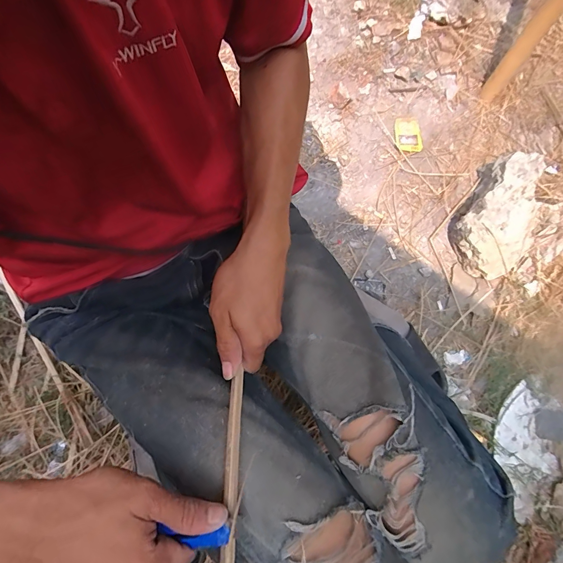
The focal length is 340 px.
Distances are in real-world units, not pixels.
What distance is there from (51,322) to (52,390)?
1.376 feet

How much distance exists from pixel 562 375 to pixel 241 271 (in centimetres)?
79.2

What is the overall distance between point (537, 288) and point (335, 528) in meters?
0.787

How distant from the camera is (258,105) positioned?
0.346 m

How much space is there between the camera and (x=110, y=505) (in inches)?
9.53

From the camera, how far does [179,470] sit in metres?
0.319

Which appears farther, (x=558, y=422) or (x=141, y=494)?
(x=558, y=422)

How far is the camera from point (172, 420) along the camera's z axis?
0.334m

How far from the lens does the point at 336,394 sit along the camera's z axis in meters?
0.338

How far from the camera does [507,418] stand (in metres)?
0.717

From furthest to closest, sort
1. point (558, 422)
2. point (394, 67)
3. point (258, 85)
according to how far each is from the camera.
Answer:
point (394, 67) > point (558, 422) > point (258, 85)

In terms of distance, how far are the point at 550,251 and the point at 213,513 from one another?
93.9 cm

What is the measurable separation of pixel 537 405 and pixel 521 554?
28.1 centimetres

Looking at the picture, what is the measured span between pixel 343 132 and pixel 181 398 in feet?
2.688

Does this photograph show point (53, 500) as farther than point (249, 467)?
No

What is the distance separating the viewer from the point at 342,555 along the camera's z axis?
0.278m

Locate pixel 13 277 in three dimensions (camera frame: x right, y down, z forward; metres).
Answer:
(-0.312, -0.004, 0.394)

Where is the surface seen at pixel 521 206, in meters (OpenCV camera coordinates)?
(0.548, -0.172, 0.772)

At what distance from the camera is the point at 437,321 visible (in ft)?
2.564

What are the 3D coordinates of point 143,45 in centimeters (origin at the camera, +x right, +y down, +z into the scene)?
(-9.4, -16.1, 23.0)

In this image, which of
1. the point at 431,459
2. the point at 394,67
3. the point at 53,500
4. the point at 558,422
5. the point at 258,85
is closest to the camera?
the point at 53,500

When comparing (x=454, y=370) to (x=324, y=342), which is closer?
(x=324, y=342)

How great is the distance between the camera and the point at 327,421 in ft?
1.137
